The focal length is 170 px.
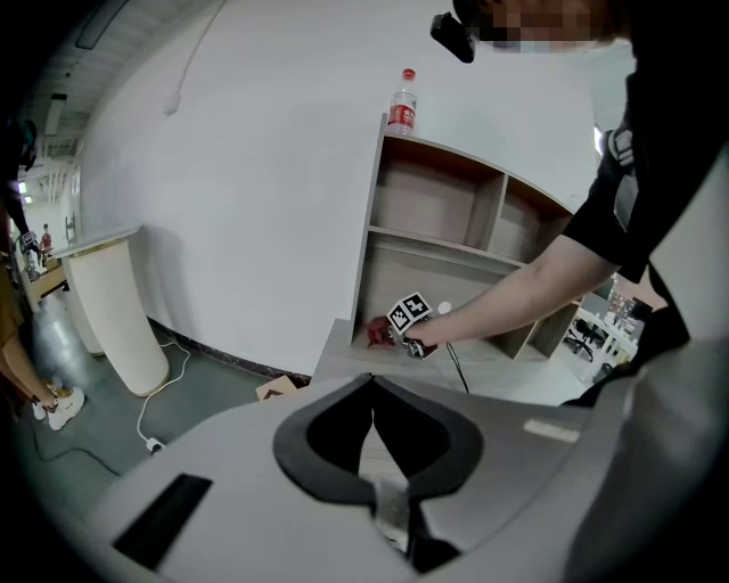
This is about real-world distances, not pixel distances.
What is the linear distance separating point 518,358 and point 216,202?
1308 millimetres

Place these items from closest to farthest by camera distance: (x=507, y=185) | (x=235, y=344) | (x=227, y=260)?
(x=507, y=185) → (x=227, y=260) → (x=235, y=344)

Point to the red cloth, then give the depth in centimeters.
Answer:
(376, 331), 54.7 centimeters

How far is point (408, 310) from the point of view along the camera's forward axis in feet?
1.34

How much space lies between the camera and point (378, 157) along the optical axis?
31.3 cm

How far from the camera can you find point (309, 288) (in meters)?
0.58

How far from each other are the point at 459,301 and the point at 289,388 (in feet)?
2.69

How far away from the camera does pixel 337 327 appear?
57.6cm

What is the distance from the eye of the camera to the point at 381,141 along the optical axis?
0.30 metres

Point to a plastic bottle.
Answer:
(401, 106)

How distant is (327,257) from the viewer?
0.54m

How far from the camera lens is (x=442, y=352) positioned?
535 millimetres

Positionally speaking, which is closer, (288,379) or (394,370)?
(394,370)

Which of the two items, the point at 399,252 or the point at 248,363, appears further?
the point at 248,363

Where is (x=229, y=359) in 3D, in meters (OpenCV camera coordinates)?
(-0.748, 0.371, 0.754)

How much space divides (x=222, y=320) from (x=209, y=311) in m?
0.09

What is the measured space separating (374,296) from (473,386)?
42.0 cm

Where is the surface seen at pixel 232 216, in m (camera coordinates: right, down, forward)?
(-0.477, -0.267, 0.493)

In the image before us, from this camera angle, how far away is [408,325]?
1.321ft
